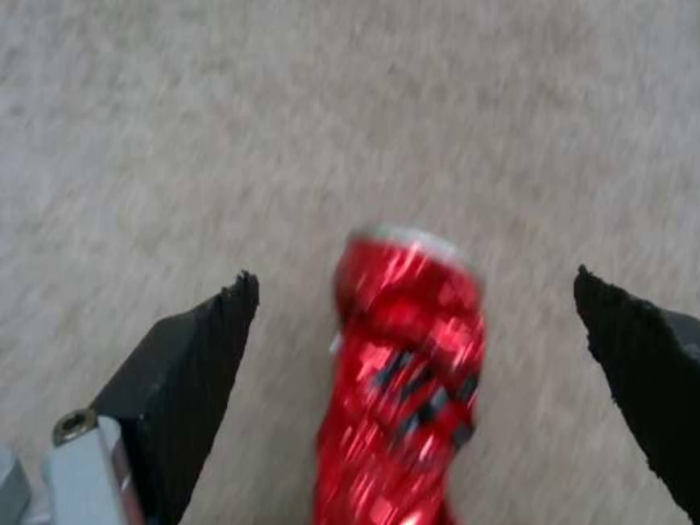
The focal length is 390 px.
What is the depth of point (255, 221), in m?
0.182
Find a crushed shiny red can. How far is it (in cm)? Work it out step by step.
Location: (403, 386)
Opposite edges: (333, 383), (476, 398)
Span in the image = sqrt((476 - 333)^2 + (398 - 383)^2) = 144 px
Real span ≈ 4.6 cm
Distance from the camera = focal length * real span / span in the image = 390 * 4.6 / 144 = 12.5 cm
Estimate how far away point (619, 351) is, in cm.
10.4
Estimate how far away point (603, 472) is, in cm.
15.5
